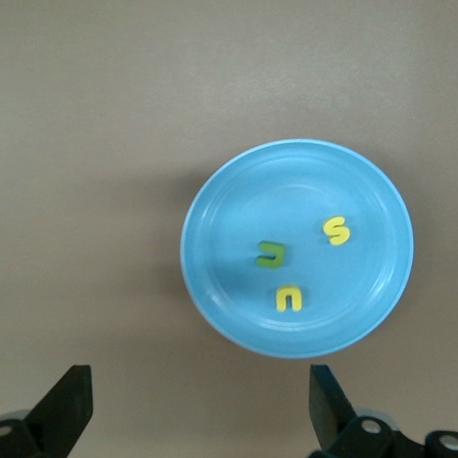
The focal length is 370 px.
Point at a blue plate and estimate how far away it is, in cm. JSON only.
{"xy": [297, 243], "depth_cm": 33.8}
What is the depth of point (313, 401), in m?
0.145
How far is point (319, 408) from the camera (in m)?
0.134
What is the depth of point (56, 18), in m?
0.312
